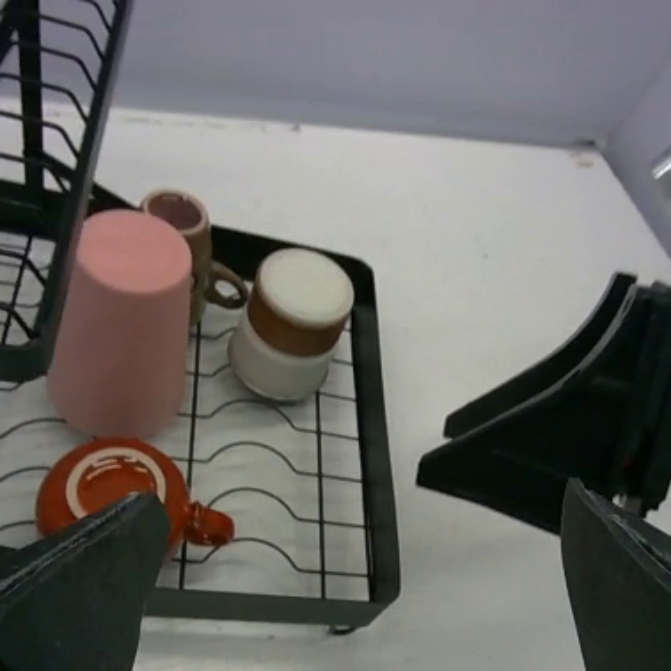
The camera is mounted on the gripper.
Tell me which way, left or right, the TCP should go for the cream-and-brown cup seen at <284, 338>. Reply in plain English. My answer: left.
I want to know the distance between the gripper fingertips and the small brown cup seen at <171, 205>. In m, please. Reply in plain English. The fingertips are 0.377 m from the small brown cup seen at <171, 205>.
In order to align with the tall salmon-pink tumbler, should the arm translate left or right? Reply in plain English. My answer: left.
What's the depth to the tall salmon-pink tumbler, in m? Reply in plain English. The depth is 0.399 m.
Guess how far the cream-and-brown cup seen at <284, 338> is from the lens. In m, please. Reply in plain English. The cream-and-brown cup seen at <284, 338> sits about 0.458 m away.
